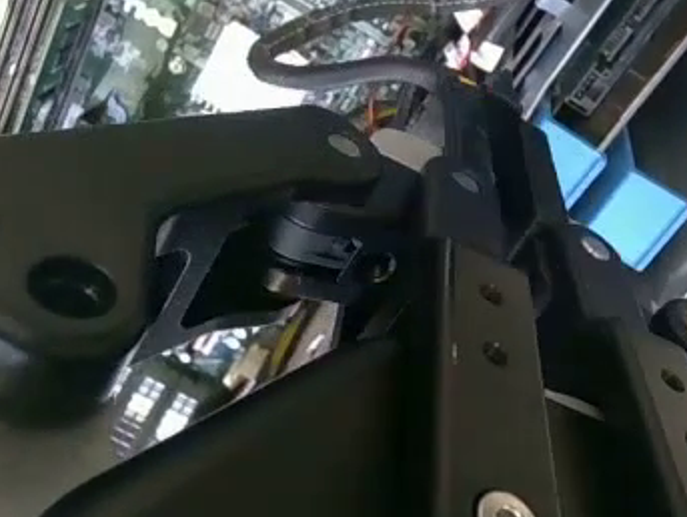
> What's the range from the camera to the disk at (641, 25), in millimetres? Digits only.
192
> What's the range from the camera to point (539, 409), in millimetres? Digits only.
83
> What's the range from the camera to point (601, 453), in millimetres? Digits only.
90
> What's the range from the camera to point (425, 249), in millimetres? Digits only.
102
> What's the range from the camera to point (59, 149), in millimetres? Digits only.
89
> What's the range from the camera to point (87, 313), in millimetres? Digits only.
77
